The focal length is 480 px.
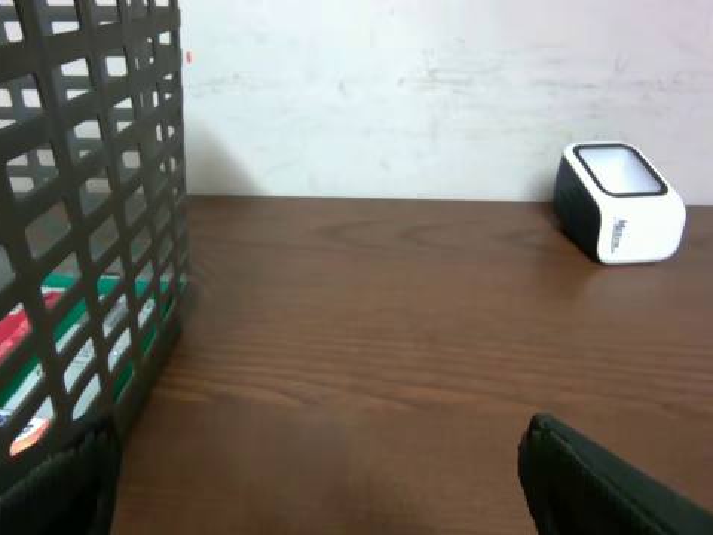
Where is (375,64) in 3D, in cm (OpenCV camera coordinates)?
(2.0, -23.0, 54.7)

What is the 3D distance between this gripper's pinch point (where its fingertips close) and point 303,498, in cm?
19.4

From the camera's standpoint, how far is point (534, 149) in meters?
0.59

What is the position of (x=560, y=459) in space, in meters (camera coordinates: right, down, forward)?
(0.034, 0.032, 0.082)

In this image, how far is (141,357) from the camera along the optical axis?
0.29 meters

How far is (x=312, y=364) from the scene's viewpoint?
13.96 inches

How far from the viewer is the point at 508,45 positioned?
0.54 meters

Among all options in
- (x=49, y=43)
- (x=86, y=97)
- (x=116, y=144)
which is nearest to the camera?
(x=49, y=43)

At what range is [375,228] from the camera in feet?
1.81

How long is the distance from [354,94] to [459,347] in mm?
332

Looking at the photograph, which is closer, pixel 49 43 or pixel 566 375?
pixel 49 43

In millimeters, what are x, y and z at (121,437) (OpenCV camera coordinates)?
(-141, 102, 279)

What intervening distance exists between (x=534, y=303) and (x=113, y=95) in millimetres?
362

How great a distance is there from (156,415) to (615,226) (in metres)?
0.43

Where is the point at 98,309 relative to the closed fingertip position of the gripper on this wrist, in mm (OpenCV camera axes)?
(-113, -14, 122)

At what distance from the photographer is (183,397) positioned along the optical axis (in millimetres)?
322

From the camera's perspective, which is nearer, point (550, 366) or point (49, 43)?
point (49, 43)

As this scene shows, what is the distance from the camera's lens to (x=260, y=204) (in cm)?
59.9

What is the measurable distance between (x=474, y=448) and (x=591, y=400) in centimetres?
9.7

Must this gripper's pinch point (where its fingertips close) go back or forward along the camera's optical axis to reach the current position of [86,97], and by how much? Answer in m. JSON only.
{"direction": "forward", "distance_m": 0.088}

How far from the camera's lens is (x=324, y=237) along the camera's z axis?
0.53m

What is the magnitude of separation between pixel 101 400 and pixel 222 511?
0.287 ft

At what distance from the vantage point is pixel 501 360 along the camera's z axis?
1.204 ft

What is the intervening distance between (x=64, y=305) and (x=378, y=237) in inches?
14.71

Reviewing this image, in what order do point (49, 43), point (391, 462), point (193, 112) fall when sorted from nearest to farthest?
point (49, 43)
point (391, 462)
point (193, 112)

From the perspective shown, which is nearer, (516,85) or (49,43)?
(49,43)

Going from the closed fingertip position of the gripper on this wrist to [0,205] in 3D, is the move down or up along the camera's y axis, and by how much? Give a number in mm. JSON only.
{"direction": "up", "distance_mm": 53}
